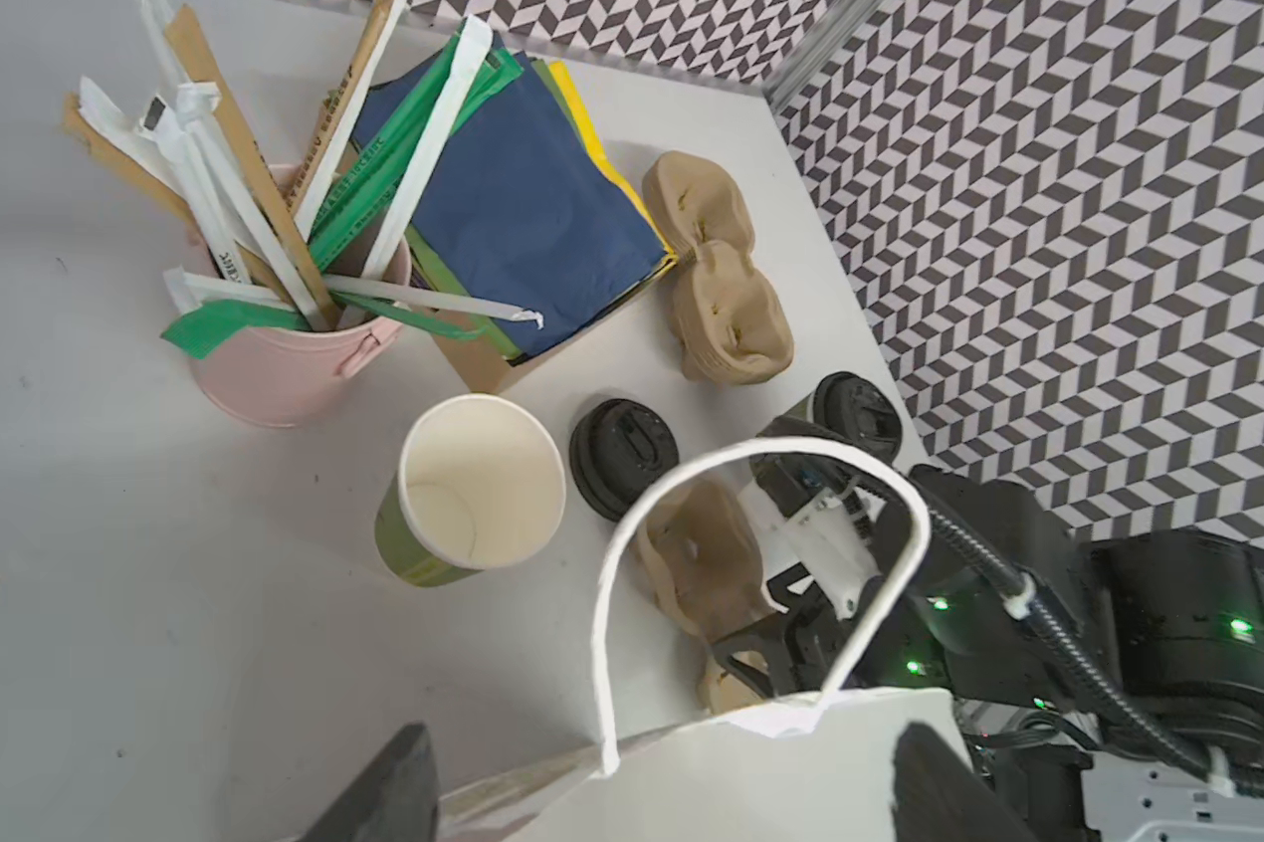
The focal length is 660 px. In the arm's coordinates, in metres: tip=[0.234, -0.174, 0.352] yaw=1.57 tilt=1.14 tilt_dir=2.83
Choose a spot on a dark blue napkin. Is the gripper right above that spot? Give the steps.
Dark blue napkin: at (534, 228)
Going straight down, the gripper lands at: (263, 802)
Gap right in the image: about 0.075 m
Gap up in the image: about 0.328 m
Image right, in the arm's axes = (cos(yaw), sin(yaw)) = (cos(1.57), sin(1.57)) = (0.001, 1.000)
Image up, in the arm's axes = (-sin(yaw), cos(yaw)) = (-1.000, 0.001)
Move = gap right * image right + gap up * image up = 0.075 * (0.001, 1.000) + 0.328 * (-1.000, 0.001) = (-0.328, 0.075) m
New position = tip + move = (0.234, -0.174) + (-0.328, 0.075) = (-0.094, -0.099) m
Distance to move = sqrt((-0.328)^2 + 0.075^2) = 0.336 m
Lined up (within 0.02 m)? 0.336 >= 0.02, so no
